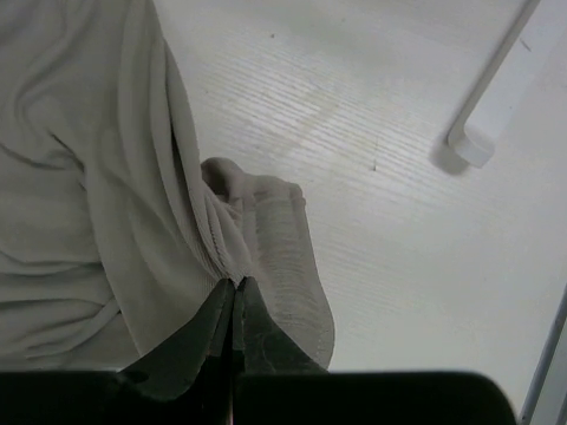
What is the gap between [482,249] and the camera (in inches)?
14.50

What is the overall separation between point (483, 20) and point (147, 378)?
0.391m

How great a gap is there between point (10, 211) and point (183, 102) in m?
0.143

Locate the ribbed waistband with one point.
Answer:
[271,242]

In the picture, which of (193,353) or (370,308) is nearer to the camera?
(193,353)

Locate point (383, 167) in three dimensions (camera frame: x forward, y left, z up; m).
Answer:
(0.358, -0.075, 0.034)

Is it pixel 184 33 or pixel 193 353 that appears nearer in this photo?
pixel 193 353

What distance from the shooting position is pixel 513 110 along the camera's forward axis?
13.92 inches

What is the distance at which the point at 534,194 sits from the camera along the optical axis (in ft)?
1.232

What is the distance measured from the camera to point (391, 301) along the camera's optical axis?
14.04 inches

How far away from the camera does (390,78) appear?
14.20 inches

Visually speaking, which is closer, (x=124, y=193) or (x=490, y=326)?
(x=124, y=193)

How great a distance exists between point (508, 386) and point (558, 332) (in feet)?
0.197

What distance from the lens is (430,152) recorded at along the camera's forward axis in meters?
0.364

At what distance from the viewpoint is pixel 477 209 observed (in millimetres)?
369

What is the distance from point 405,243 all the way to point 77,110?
258 millimetres

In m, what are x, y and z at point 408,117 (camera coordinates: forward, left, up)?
(0.362, -0.094, 0.072)

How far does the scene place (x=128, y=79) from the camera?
309 mm
